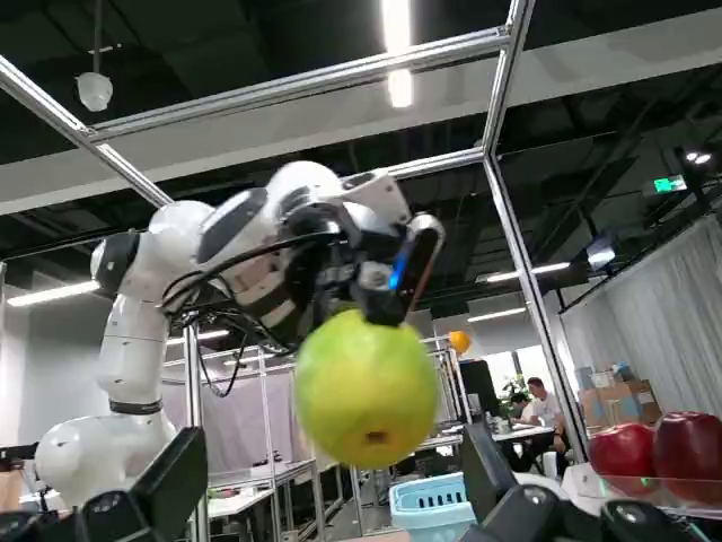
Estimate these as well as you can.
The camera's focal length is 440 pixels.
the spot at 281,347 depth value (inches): 15.4
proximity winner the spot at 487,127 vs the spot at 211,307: spot at 211,307
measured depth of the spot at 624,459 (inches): 18.6
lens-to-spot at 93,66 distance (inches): 101.5
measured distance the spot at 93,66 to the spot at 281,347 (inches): 116.9
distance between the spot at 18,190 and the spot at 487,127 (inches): 123.2
